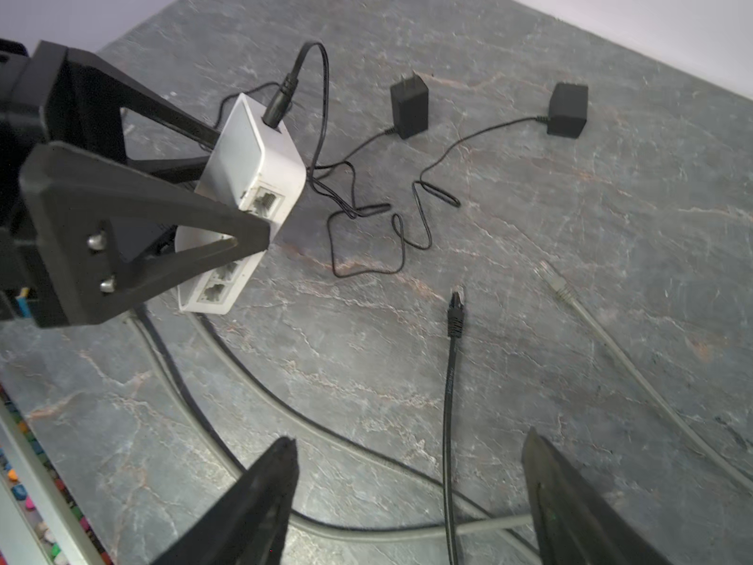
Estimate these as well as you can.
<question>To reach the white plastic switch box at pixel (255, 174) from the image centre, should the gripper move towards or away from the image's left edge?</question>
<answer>towards</answer>
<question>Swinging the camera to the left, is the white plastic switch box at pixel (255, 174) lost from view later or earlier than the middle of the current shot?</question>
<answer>later</answer>
